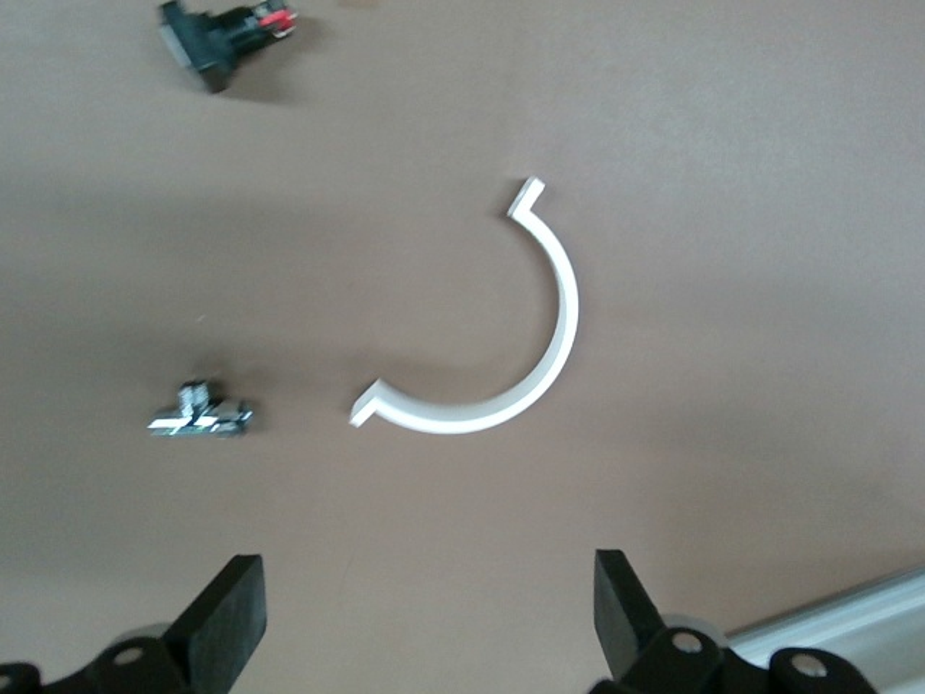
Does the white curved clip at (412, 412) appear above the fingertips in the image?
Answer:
Yes.
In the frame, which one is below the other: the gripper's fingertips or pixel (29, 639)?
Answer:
Pixel (29, 639).
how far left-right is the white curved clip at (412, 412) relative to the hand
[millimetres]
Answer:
27 mm to the left.
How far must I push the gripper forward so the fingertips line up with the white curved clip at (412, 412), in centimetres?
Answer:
21.5 cm.
